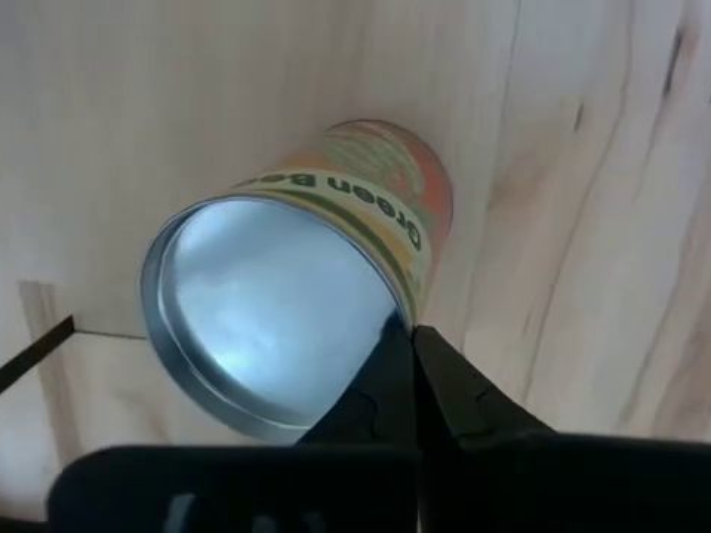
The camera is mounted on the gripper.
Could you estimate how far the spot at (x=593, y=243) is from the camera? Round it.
approx. 25cm
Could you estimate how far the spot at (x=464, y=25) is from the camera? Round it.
approx. 21cm
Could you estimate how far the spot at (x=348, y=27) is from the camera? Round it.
approx. 21cm
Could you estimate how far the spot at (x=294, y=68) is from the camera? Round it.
approx. 22cm
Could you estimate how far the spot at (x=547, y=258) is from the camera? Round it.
approx. 25cm
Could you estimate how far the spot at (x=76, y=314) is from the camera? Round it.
approx. 30cm
